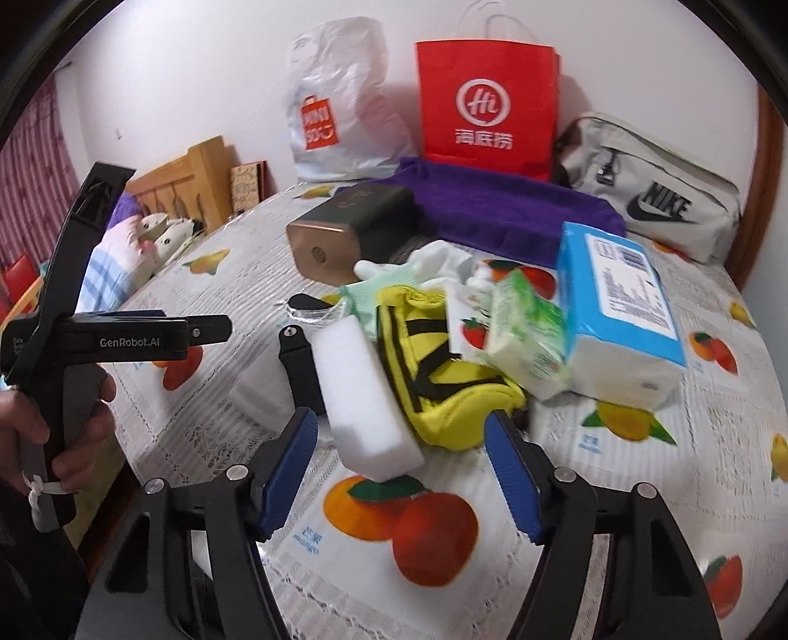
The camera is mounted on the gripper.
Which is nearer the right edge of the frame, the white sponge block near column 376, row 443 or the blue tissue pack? the blue tissue pack
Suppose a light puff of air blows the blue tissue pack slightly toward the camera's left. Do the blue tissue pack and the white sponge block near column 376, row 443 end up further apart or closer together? closer together
